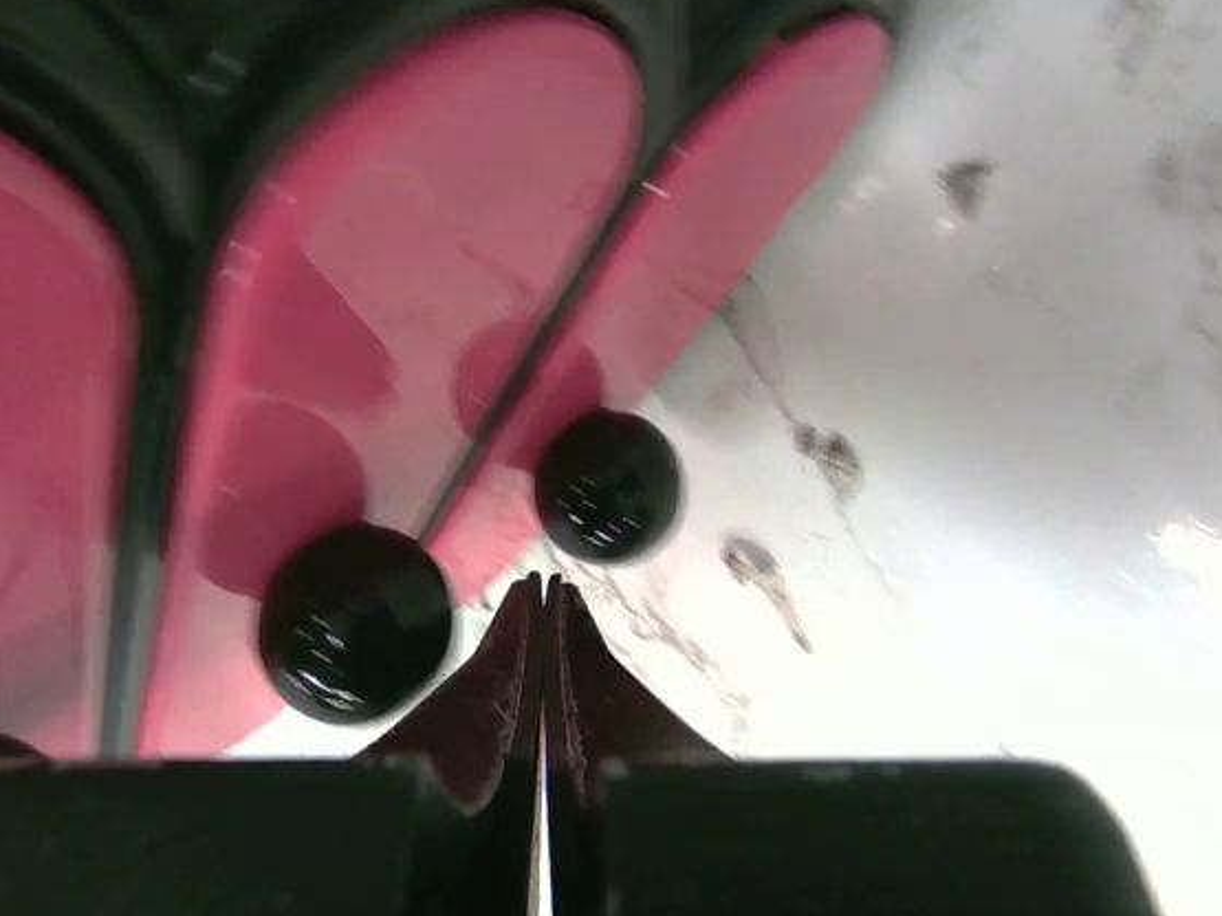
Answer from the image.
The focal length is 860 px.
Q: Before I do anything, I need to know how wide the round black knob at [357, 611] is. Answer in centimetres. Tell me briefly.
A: The estimated width of the round black knob at [357, 611] is 2.9 centimeters.
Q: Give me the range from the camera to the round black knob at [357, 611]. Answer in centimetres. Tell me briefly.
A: The z-distance from the camera to the round black knob at [357, 611] is 12.4 centimeters.
